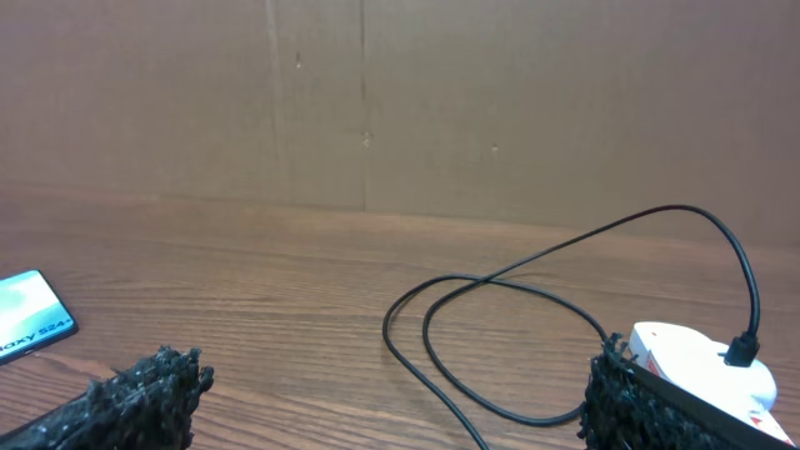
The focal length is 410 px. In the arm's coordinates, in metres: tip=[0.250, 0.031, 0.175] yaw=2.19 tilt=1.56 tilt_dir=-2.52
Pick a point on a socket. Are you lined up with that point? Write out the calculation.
Socket: pixel (700, 363)
Spot straight below the gripper: below the picture
Offset right in the picture: about 0.209 m
Offset up in the picture: about 0.138 m
Picture right, in the arm's axes = (cos(yaw), sin(yaw)) = (cos(2.19), sin(2.19)) = (-0.580, 0.814)
Picture up, in the arm's axes = (-sin(yaw), cos(yaw)) = (-0.814, -0.580)
Move = offset right * picture right + offset up * picture up = 0.209 * (-0.580, 0.814) + 0.138 * (-0.814, -0.580) = (-0.234, 0.090) m
Goal = tip + move = (0.250, 0.031) + (-0.234, 0.090) = (0.016, 0.121) m
Length of the move = sqrt((-0.234)^2 + 0.090^2) = 0.251 m
Lined up (within 0.02 m)? 0.251 >= 0.02, so no
